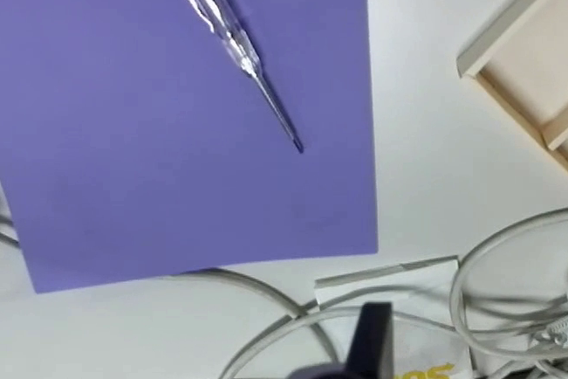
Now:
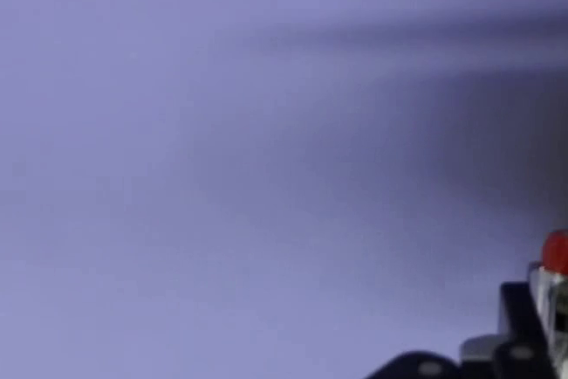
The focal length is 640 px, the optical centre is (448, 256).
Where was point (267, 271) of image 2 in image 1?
[179, 66]
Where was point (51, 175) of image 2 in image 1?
[46, 25]
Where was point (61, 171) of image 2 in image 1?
[51, 22]
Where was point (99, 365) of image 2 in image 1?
[98, 129]
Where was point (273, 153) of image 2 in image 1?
[167, 0]
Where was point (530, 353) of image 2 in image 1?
on the gripper
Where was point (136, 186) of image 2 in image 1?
[95, 26]
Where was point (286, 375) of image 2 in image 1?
[203, 123]
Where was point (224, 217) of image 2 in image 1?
[148, 39]
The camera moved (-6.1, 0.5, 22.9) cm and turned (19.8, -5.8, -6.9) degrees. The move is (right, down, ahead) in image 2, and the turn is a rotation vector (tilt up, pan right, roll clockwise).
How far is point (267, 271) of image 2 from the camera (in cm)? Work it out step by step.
Match in image 1: (179, 66)
Lens distortion: small
Corrected for the turn = (179, 66) rotated by (-19.8, 5.8, 6.9) degrees = (273, 270)
Shift in x = 273 - 267 = 6 px, too small to triangulate
Estimated depth ≈ 22.5 cm
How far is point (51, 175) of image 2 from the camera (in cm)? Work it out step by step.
Match in image 1: (46, 25)
Lens distortion: small
Corrected for the turn = (46, 25) rotated by (-19.8, 5.8, 6.9) degrees = (169, 224)
Shift in x = 169 - 51 = 118 px
Pixels from centre = 169 - 448 = -279 px
Depth = (focal length · move right - pixels from centre · move ahead) / shift = (640 · (-6.1) - (-279) · 22.9) / 118 = (-3904 - (-6389.1)) / 118 = 2485.1 / 118 = 21.1 cm
